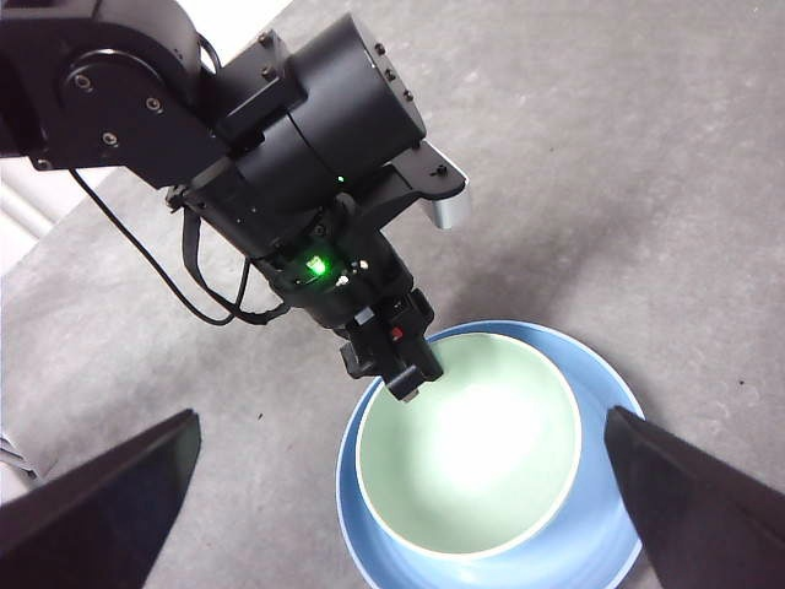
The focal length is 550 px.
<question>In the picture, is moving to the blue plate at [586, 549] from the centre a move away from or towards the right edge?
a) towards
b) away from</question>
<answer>a</answer>
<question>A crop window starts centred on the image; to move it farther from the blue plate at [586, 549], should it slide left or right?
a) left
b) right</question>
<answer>a</answer>
